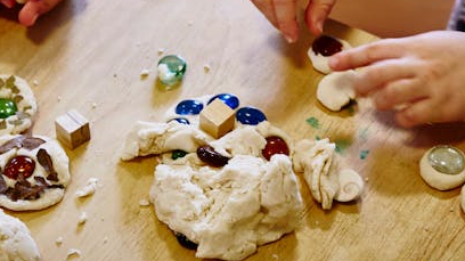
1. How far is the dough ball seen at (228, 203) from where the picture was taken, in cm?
The dough ball seen at (228, 203) sits 68.4 centimeters from the camera.
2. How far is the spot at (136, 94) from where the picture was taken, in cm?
The spot at (136, 94) sits 77.1 centimeters from the camera.
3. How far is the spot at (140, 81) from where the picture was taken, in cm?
The spot at (140, 81) sits 77.8 centimeters from the camera.
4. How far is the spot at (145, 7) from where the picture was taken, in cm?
The spot at (145, 7) sits 82.9 centimeters from the camera.
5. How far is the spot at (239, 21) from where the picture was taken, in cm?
The spot at (239, 21) sits 81.9 centimeters from the camera.
